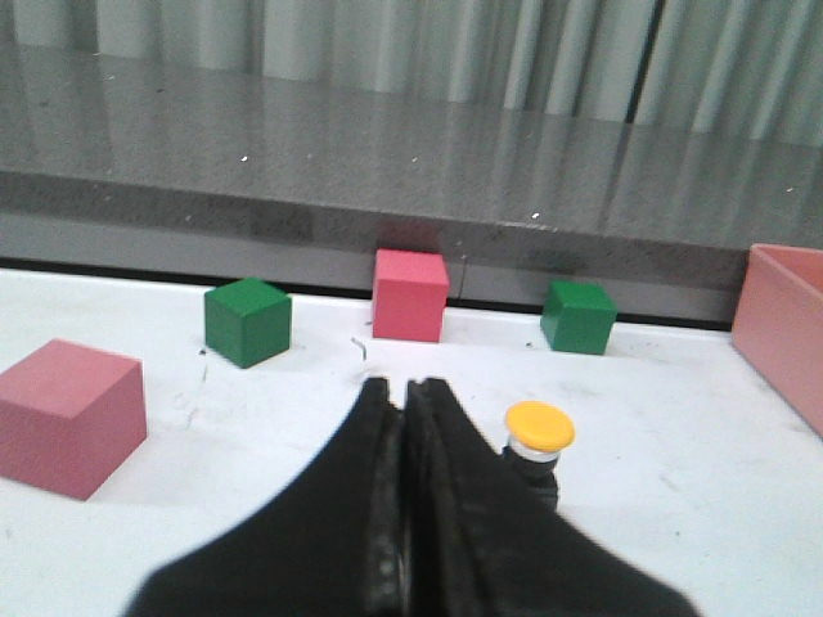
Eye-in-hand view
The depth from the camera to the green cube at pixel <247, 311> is 46.1 centimetres.
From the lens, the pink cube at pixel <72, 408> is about 32.9 centimetres away.
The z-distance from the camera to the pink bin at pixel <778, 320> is 54.5 centimetres.
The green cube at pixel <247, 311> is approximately 6.3 centimetres in width.
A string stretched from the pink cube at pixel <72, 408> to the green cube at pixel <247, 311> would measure 15.0 centimetres.
